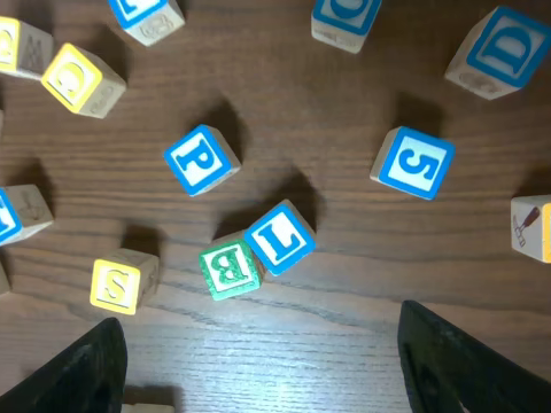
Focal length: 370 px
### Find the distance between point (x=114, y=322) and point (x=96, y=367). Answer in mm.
12 mm

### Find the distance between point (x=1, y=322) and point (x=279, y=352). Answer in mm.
208 mm

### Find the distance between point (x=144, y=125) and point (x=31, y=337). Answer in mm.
180 mm

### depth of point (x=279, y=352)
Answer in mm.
245 mm

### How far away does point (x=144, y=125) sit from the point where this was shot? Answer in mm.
236 mm

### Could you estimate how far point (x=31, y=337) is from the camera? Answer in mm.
262 mm

